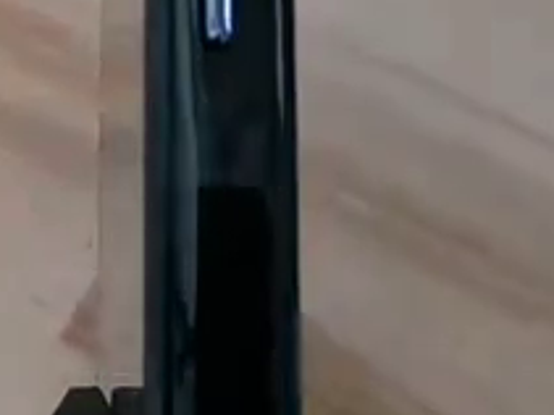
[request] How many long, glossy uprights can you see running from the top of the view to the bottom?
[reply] Just one
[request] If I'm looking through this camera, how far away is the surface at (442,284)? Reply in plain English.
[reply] About 7.4 in from the camera.
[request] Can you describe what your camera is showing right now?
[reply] A glossy black object runs vertically through a slightly blurry close-up, against a beige and brown streaked surface, with a small dark shape at the bottom left edge.
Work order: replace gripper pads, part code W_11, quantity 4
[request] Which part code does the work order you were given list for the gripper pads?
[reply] W_11
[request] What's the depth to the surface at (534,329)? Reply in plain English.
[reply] I'd say 7.4 in.
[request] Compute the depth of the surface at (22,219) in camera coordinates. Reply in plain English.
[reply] It's about 7.4 in away.
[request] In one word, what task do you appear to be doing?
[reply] Unclear
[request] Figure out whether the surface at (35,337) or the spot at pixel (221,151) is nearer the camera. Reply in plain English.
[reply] The spot at pixel (221,151) is nearer.
